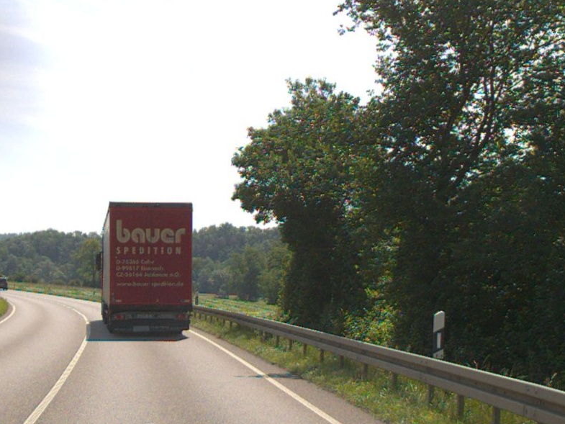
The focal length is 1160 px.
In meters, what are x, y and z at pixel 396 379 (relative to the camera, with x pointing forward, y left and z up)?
(16.43, -1.60, -2.25)

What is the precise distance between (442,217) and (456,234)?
661 millimetres

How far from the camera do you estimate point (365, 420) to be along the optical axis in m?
13.8

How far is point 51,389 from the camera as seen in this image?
17183mm

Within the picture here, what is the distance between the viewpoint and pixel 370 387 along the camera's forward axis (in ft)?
54.7

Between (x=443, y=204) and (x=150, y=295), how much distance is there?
46.9 ft

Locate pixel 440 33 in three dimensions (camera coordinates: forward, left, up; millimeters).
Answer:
(23117, -3041, 3286)

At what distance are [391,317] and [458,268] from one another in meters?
3.34

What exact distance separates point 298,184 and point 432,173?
40.7 ft

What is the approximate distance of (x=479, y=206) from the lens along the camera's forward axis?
23593 millimetres

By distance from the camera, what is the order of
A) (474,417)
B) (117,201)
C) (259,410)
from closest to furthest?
(474,417) < (259,410) < (117,201)

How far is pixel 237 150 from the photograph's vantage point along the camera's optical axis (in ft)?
128

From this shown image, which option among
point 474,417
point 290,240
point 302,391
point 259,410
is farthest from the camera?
point 290,240

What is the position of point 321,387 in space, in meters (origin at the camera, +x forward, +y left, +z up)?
(18.38, -0.62, -2.65)

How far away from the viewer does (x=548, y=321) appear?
20.7 metres

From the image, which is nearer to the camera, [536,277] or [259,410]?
[259,410]

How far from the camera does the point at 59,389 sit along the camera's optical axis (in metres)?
17.2

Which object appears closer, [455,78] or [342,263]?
[455,78]

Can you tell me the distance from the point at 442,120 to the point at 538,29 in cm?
242

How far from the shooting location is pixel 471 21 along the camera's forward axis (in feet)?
77.7

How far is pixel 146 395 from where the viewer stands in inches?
643

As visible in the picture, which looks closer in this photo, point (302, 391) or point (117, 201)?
point (302, 391)

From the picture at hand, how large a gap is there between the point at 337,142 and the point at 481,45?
3.30m
